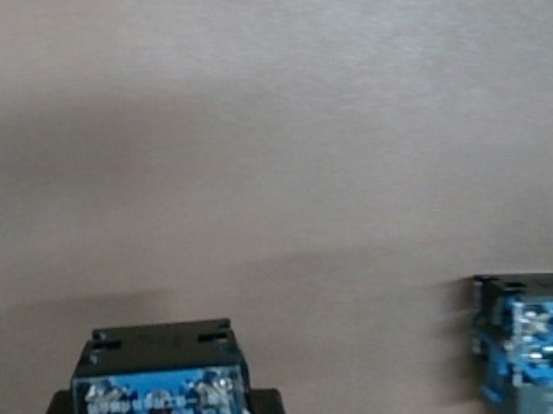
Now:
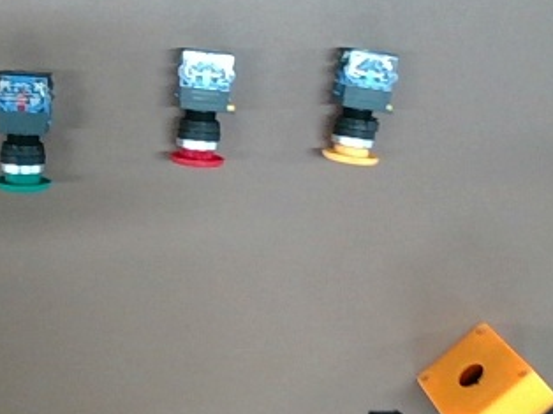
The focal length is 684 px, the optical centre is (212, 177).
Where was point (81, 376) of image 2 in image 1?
out of view
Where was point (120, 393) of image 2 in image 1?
out of view
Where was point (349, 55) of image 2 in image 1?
out of view
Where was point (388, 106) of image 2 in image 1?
out of view
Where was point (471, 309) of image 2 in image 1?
out of view
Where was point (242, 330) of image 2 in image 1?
out of view
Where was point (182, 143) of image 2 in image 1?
out of view
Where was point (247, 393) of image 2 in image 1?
out of view
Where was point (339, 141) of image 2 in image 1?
out of view
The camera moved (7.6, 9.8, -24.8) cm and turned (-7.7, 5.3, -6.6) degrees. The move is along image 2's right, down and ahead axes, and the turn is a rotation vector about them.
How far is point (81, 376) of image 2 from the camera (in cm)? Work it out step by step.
In image 1: out of view, so can't triangulate
Estimated depth ≈ 51.7 cm
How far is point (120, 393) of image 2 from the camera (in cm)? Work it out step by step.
In image 1: out of view, so can't triangulate
Estimated depth ≈ 52.4 cm
